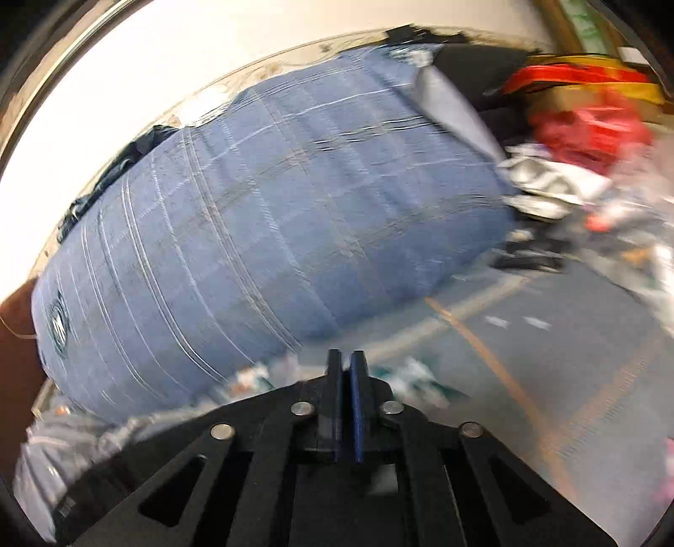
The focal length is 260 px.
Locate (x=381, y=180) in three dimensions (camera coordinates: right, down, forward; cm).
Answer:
(5.6, -16.2, 35.7)

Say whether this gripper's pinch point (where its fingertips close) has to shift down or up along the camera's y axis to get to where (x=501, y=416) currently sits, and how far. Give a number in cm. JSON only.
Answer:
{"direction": "down", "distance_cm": 6.9}

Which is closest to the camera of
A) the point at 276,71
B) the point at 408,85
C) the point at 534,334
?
the point at 534,334

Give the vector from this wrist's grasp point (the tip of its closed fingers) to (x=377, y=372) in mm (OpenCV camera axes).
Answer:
(37, 55, 147)

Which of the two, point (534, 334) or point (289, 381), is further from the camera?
point (289, 381)

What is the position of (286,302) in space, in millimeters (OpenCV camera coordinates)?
(-82, 18, 368)

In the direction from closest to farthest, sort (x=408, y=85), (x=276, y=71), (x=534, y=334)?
(x=534, y=334)
(x=408, y=85)
(x=276, y=71)

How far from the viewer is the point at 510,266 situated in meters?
0.322

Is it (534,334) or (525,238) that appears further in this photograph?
(525,238)

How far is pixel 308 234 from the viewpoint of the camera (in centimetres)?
35.5

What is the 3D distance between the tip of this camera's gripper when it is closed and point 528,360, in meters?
0.191

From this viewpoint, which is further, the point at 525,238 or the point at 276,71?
the point at 276,71

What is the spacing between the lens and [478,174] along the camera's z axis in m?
0.368

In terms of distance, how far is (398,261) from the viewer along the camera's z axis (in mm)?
375

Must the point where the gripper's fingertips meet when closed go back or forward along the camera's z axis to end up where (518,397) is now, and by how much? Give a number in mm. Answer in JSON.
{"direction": "forward", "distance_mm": 43}

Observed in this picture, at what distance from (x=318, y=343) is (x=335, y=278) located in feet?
0.328

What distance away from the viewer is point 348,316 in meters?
0.388

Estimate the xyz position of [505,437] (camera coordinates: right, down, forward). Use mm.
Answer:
(127, 116, 150)

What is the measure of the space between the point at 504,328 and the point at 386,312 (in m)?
0.187

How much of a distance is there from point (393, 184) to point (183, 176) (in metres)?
0.334

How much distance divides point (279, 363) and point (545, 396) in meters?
0.354

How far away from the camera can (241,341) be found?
0.375 metres

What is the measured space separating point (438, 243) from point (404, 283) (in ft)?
0.272

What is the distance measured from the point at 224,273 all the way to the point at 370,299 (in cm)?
22.1

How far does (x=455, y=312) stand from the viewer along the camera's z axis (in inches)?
12.15

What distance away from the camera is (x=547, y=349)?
19.3 cm

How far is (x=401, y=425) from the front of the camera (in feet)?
0.235
